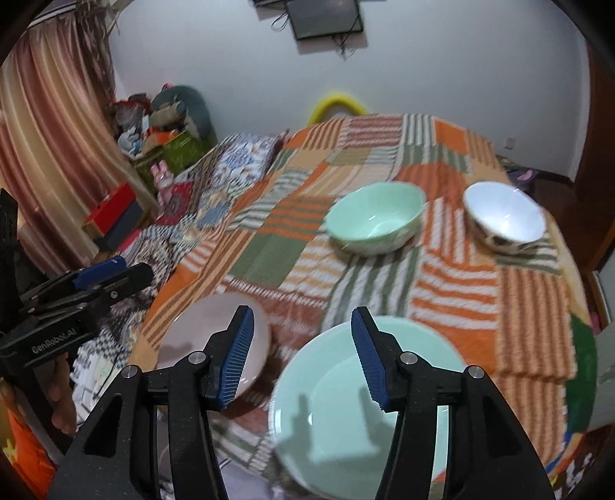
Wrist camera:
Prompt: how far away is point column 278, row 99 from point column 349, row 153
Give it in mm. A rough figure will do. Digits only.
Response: 1039

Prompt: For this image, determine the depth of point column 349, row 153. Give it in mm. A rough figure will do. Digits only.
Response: 629

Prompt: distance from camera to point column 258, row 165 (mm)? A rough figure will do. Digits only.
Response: 749

